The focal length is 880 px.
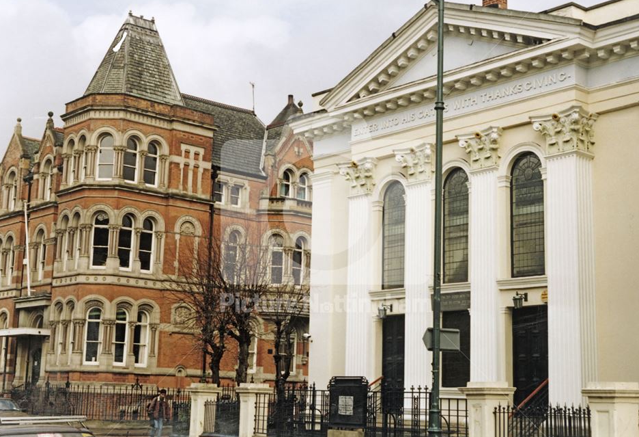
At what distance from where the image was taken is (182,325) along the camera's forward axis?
43627mm

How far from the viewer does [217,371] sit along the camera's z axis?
1432 inches

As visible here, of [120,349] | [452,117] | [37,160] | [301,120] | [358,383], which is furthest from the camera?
[37,160]

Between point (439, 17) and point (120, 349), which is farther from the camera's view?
point (120, 349)

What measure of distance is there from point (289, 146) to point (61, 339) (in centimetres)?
1641

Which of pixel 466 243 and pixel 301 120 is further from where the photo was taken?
pixel 301 120

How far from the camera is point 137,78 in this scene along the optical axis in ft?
146

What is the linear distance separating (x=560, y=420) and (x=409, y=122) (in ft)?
42.1

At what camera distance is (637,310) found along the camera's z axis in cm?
2357

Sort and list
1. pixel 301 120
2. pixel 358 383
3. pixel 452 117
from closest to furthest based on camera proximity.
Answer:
pixel 358 383 < pixel 452 117 < pixel 301 120

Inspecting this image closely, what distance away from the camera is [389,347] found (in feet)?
101

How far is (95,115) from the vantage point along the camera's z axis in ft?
140

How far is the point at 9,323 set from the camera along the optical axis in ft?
160

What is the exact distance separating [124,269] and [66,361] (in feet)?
16.5

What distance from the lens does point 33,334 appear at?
43.7 metres

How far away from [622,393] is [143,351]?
2974 centimetres

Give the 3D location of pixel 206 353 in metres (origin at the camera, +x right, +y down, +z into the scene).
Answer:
(-5.40, 6.46, 42.15)

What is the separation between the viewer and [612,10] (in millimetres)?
25657

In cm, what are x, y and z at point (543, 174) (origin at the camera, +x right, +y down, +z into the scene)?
(664, -132, 2612)

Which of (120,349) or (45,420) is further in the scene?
(120,349)

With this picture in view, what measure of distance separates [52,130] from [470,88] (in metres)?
27.6

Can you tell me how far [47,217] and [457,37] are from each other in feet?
87.9

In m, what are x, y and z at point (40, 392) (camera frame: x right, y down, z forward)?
(-13.00, 8.09, 41.21)
